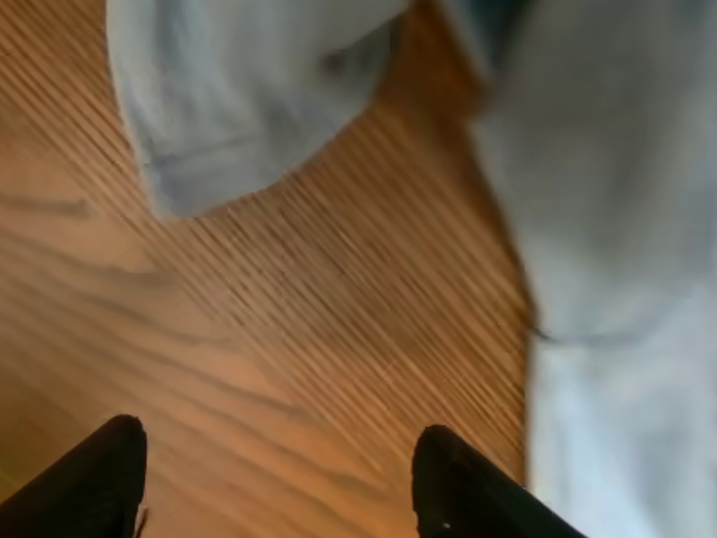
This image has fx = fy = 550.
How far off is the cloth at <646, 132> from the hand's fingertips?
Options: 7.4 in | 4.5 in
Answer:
4.5 in
